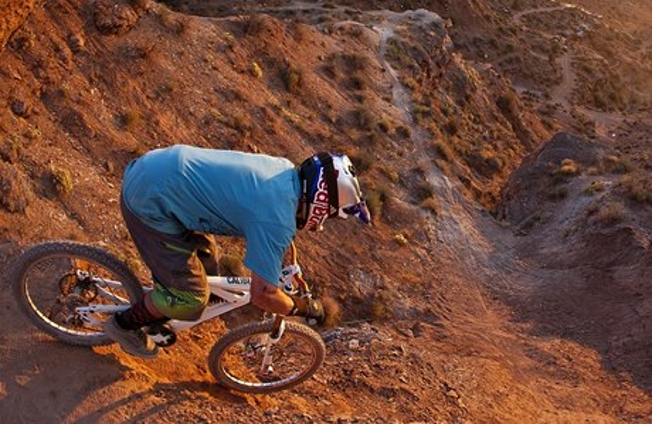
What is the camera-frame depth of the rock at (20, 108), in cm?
958.6
